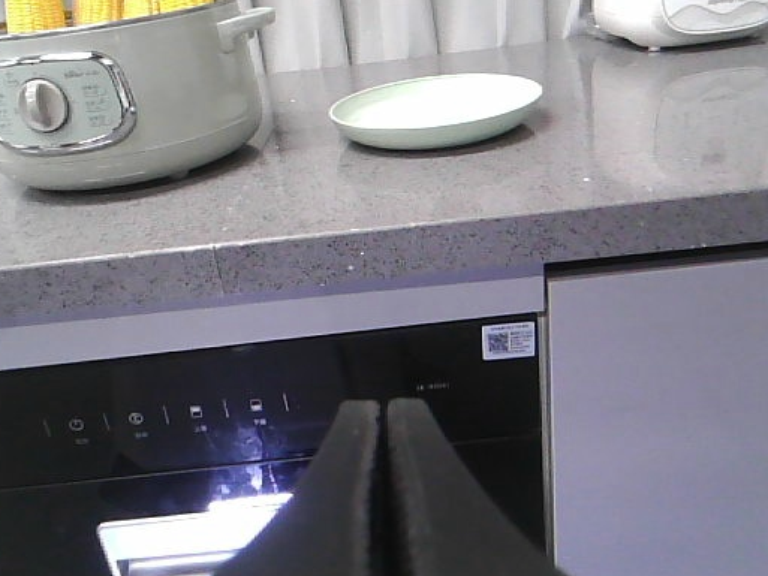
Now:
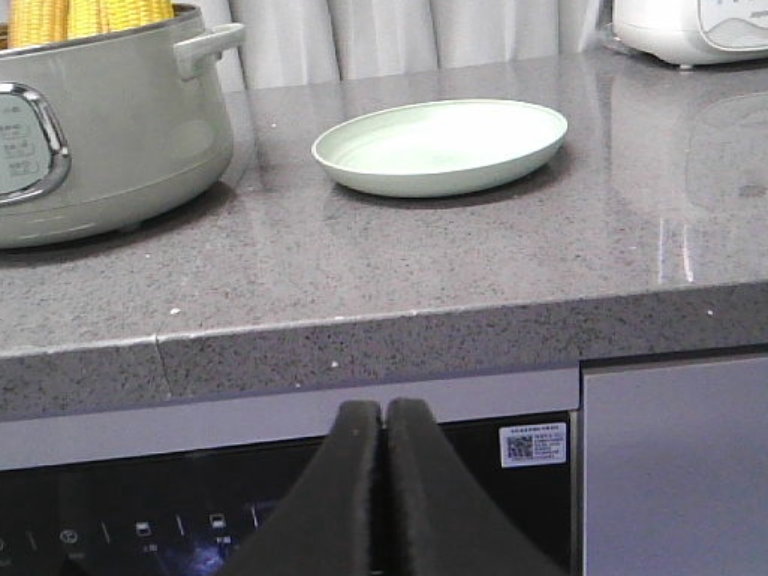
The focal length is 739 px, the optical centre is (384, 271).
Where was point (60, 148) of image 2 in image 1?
[129, 105]
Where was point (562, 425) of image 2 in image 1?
[531, 324]
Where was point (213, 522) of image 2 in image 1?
[252, 406]
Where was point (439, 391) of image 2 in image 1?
[433, 295]
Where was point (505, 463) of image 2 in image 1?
[486, 356]
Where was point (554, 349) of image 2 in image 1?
[522, 254]
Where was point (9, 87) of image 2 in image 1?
[89, 55]
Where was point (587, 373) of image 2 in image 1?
[550, 278]
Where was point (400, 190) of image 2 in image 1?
[402, 143]
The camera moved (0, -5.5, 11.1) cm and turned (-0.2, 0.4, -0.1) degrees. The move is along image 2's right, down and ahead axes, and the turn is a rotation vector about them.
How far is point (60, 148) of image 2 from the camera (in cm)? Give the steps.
In image 1: (129, 105)
Lens distortion: small
Without the rotation = (129, 105) rotated by (0.2, -0.4, 0.1) degrees = (123, 101)
Disparity in x = 123 - 60 = 63 px
Pixels from centre = 123 - 384 = -261 px
Depth = (focal length × move right - pixels from centre × move ahead) / disparity = (739 × 0 - (-261) × 11.1) / 63 = (0 - (-2897.1)) / 63 = 2897.1 / 63 = 46.0 cm
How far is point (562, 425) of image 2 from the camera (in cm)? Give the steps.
In image 1: (531, 324)
Lens distortion: small
Without the rotation = (531, 324) rotated by (0.2, -0.4, 0.1) degrees = (526, 322)
Disparity in y = 322 - 425 = -103 px
Pixels from centre = 322 - 271 = 51 px
Depth = (focal length × move down - pixels from centre × move ahead) / disparity = (739 × (-5.5) - 51 × 11.1) / (-103) = (-4064.5 - 566.1) / (-103) = -4630.6 / (-103) = 45.0 cm
